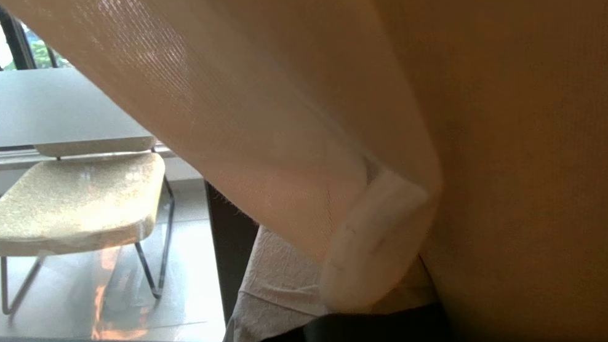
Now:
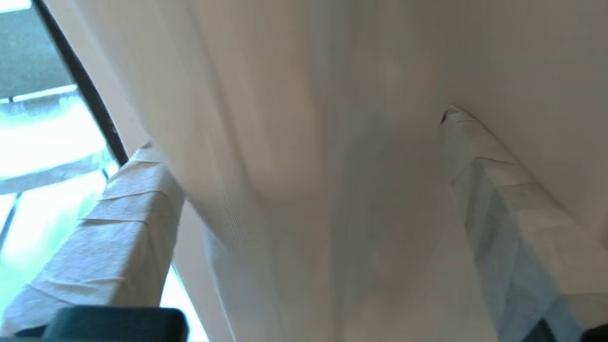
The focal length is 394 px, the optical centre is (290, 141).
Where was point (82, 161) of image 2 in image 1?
[121, 231]
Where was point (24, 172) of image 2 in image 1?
[62, 235]
